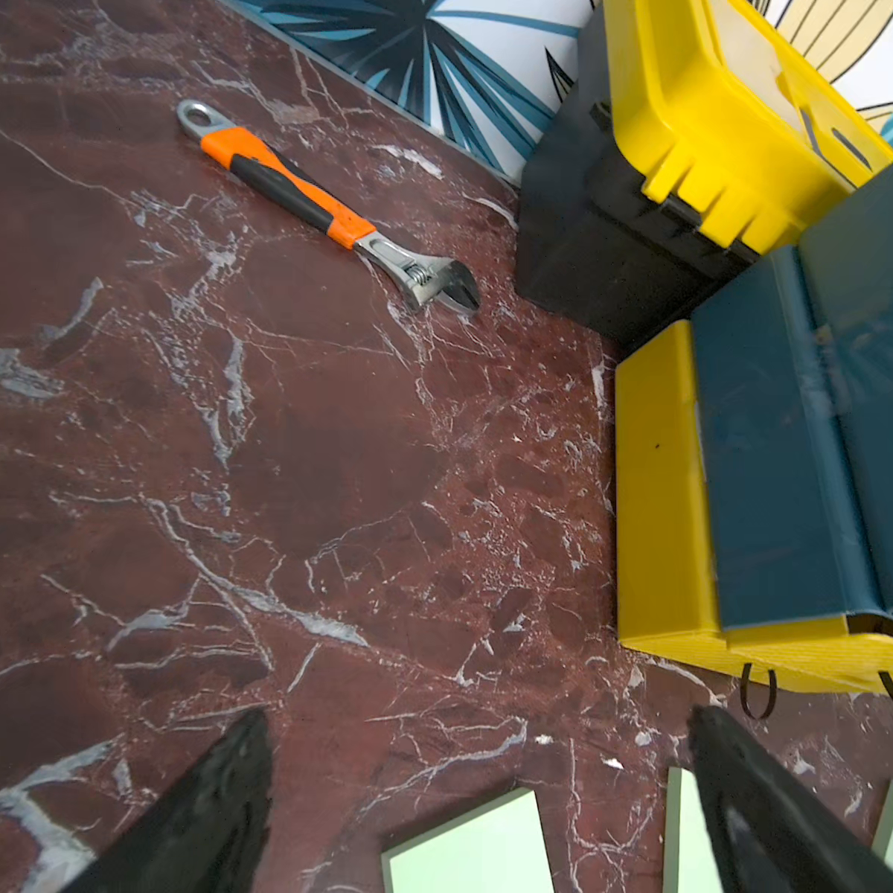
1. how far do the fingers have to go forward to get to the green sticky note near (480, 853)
approx. 2.4 in
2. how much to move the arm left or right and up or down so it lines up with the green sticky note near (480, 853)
left: 0.0 in, down: 6.7 in
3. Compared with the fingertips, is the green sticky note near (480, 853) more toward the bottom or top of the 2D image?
bottom
